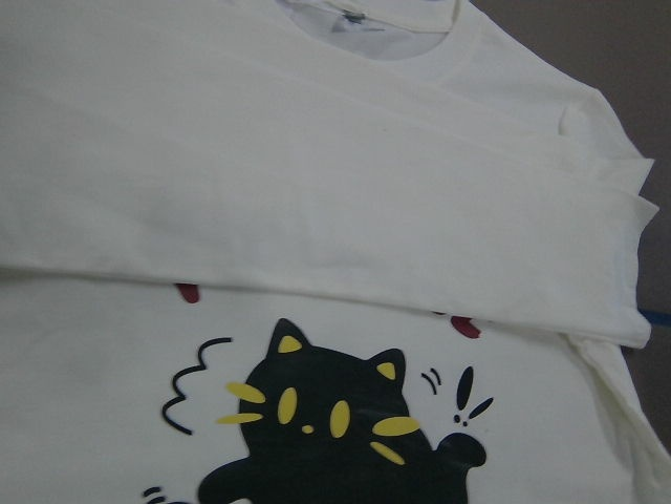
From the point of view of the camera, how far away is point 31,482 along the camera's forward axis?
0.217 metres

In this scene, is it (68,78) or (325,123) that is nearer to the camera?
(68,78)

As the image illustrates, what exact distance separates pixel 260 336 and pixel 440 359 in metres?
0.112

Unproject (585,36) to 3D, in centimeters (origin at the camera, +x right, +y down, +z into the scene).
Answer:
(22.0, -19.2, 42.7)

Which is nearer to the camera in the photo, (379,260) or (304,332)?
(304,332)

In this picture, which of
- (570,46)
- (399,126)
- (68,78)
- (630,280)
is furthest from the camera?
(570,46)

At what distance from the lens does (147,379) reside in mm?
242

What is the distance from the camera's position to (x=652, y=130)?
0.426 m

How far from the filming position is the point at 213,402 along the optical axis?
24.9 centimetres

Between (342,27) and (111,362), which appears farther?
(342,27)

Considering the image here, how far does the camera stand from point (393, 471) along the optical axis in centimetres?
27.1

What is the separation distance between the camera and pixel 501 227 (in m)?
0.338

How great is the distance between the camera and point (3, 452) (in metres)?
0.216

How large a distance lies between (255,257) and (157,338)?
0.066m

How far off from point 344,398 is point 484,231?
14.8 cm

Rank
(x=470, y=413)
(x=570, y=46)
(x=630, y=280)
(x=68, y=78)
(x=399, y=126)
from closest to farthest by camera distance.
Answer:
(x=68, y=78) < (x=470, y=413) < (x=399, y=126) < (x=630, y=280) < (x=570, y=46)

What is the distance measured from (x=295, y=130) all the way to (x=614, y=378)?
273mm

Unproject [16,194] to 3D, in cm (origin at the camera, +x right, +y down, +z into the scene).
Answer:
(-15.9, -3.0, 24.2)

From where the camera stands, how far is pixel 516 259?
0.335m

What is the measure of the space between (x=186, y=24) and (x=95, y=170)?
0.360ft

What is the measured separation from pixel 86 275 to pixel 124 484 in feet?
0.334

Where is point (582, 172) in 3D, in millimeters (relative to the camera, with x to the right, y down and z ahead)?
(194, -65, 384)

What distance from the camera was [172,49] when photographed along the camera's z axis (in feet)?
0.948
